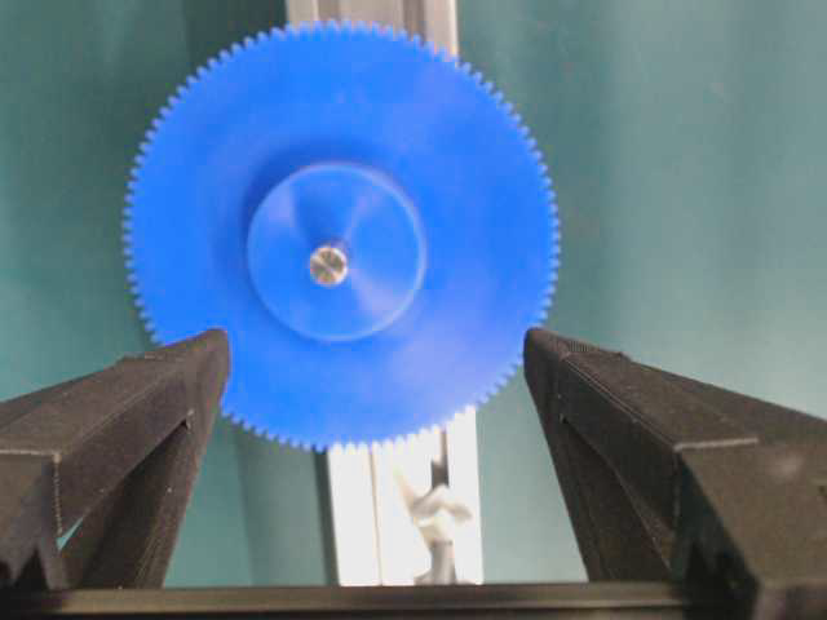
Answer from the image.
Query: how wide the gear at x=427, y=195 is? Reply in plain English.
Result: Just about 15.2 centimeters.
